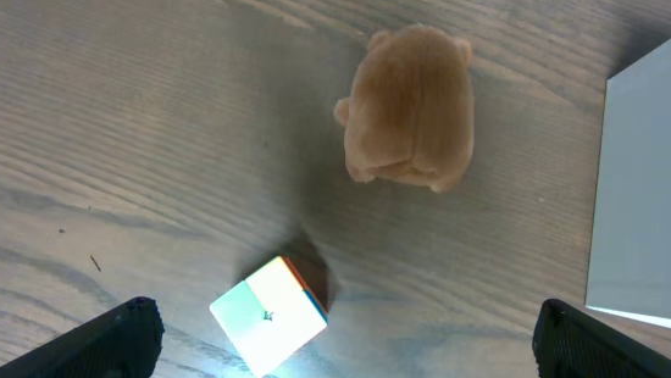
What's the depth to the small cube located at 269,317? 0.227 m
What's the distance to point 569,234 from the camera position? 0.293 m
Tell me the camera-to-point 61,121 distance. 0.301 m
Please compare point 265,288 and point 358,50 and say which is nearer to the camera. Point 265,288
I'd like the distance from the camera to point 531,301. 0.283 m
